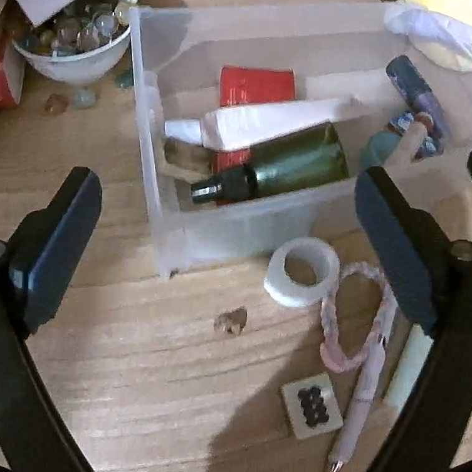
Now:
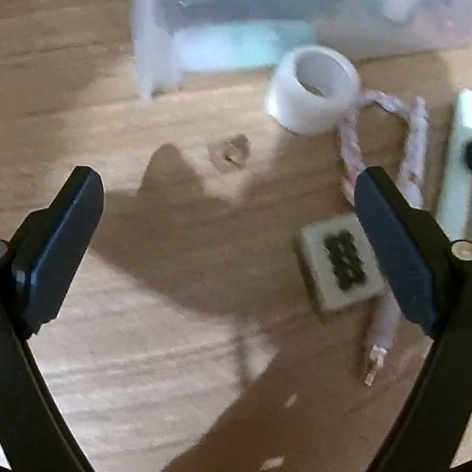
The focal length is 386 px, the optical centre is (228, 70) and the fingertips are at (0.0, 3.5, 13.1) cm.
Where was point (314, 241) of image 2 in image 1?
[289, 395]
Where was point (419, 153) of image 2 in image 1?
[387, 319]
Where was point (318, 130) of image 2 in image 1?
[304, 303]
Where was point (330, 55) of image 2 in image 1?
[315, 246]
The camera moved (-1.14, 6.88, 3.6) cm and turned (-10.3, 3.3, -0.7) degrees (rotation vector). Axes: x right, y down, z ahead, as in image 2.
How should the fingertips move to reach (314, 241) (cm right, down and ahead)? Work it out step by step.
Same point in image 1: (289, 395)
Lens distortion: too large to triangulate
Depth by eye ≈ 12.8 cm
Right of the camera ≈ 3.1 cm
Down from the camera ≈ 6.2 cm
From the fingertips = (right, down, depth) - fingertips = (3.1, 6.2, 12.8) - (0.0, 3.5, 13.1) = (3.1, 2.7, -0.3) cm
Between the fingers? no
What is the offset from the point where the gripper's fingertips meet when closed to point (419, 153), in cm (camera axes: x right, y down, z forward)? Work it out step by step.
Same point in image 1: (387, 319)
Lens distortion: too large to triangulate
Depth by eye ≈ 16.4 cm
Right of the camera ≈ 9.1 cm
Down from the camera ≈ 3.9 cm
From the fingertips = (right, down, depth) - fingertips = (9.1, 3.9, 16.4) - (0.0, 3.5, 13.1) = (9.1, 0.4, 3.3) cm
Between the fingers? no
